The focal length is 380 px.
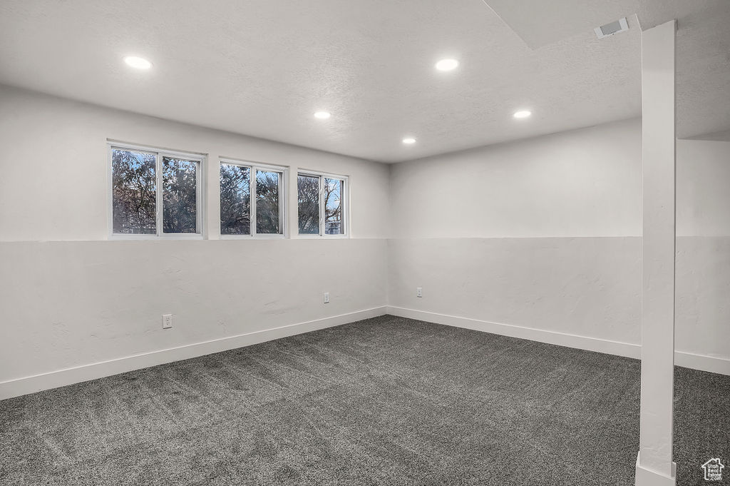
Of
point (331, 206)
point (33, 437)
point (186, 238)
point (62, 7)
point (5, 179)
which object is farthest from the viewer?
point (331, 206)

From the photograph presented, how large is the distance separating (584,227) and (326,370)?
10.6 feet

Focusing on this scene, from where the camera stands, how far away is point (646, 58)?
1821 millimetres

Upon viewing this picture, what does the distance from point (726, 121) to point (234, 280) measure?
196 inches

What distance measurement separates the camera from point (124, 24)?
2139mm

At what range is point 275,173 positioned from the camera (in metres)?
4.99

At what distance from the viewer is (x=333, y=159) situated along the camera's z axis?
5535 millimetres

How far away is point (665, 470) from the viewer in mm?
1740

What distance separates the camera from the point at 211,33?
2256 mm

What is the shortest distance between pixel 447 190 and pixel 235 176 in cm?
291

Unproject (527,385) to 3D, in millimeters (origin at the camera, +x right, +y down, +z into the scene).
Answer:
(1345, 1177, 3176)

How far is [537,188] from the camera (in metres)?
4.69

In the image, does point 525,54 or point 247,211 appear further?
point 247,211

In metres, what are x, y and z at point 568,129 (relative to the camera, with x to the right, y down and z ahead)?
(2.32, -1.29, 4.38)

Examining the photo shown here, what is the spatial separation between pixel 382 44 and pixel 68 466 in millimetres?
3000

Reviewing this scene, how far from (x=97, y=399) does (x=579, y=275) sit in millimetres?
4724

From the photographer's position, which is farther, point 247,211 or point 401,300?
point 401,300

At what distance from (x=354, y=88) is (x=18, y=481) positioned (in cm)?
319

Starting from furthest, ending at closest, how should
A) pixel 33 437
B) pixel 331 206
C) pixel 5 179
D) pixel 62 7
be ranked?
1. pixel 331 206
2. pixel 5 179
3. pixel 33 437
4. pixel 62 7

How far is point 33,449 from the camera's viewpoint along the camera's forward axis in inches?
88.5

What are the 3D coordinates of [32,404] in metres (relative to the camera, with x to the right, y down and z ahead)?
(-2.47, 1.20, 2.86)

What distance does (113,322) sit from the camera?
350cm

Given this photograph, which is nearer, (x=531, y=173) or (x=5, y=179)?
(x=5, y=179)
